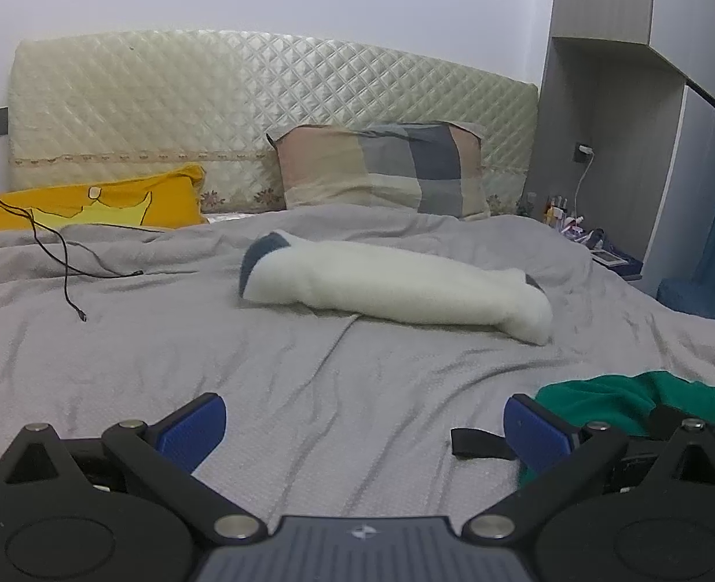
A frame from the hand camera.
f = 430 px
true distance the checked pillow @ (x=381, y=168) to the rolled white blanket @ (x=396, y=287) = 63.2cm
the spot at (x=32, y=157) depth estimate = 97.9cm
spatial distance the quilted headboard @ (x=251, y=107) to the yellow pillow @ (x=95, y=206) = 53.9cm
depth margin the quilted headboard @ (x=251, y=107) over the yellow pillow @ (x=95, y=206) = 26.3cm
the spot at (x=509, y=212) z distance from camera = 163.8cm
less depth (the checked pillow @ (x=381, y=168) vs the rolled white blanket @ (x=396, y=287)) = the rolled white blanket
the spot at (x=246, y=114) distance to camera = 119.2cm
